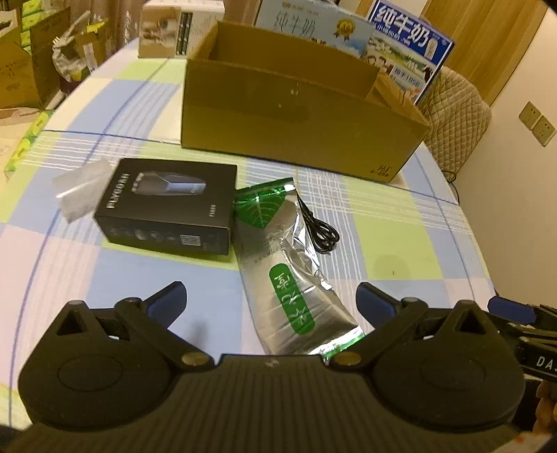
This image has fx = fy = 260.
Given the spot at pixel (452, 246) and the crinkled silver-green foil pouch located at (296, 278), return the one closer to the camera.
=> The crinkled silver-green foil pouch located at (296, 278) sits closer.
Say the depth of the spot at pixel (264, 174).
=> 13.4 in from the camera.
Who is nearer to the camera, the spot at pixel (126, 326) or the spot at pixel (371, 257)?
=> Pretty sure it's the spot at pixel (126, 326).
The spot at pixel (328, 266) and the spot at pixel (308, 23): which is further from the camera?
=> The spot at pixel (308, 23), by depth.
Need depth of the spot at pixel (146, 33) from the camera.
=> That's 15.7 in.
